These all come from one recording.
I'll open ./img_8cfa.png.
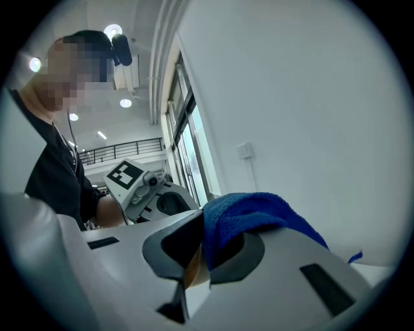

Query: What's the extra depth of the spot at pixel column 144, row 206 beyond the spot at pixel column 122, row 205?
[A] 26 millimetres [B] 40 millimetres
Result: [A] 26 millimetres
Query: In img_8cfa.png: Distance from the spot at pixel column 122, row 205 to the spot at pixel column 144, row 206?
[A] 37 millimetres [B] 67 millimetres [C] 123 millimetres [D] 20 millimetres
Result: [A] 37 millimetres
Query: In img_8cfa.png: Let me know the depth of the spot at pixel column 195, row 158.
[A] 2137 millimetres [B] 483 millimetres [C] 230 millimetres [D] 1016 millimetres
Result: [A] 2137 millimetres
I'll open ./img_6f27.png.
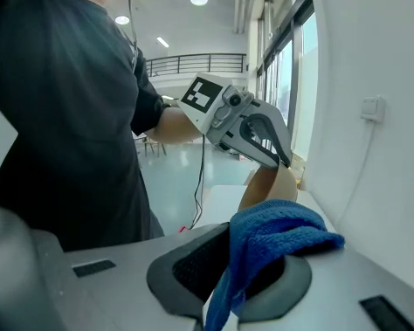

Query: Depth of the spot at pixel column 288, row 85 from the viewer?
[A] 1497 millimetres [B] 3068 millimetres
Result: [A] 1497 millimetres
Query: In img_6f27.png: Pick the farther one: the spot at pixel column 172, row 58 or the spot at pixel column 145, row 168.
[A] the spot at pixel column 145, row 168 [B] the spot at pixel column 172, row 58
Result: [B] the spot at pixel column 172, row 58
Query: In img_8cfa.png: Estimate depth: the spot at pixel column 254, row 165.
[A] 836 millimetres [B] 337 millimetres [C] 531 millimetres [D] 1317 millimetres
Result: [C] 531 millimetres
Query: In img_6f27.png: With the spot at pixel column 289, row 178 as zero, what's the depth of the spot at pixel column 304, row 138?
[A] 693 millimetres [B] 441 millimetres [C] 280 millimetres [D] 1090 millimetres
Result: [D] 1090 millimetres
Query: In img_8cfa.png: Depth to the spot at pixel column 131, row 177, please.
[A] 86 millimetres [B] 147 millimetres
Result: [B] 147 millimetres
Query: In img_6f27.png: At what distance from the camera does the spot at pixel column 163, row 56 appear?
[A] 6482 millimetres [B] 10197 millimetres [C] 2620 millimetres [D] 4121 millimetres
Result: [D] 4121 millimetres
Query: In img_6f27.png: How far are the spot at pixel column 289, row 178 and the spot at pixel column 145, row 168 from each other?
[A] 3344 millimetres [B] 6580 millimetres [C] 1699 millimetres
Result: [A] 3344 millimetres
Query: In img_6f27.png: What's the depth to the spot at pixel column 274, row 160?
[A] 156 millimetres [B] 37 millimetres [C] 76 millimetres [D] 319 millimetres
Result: [A] 156 millimetres
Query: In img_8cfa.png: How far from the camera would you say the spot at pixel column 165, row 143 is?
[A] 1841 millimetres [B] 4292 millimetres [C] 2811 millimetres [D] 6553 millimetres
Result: [B] 4292 millimetres
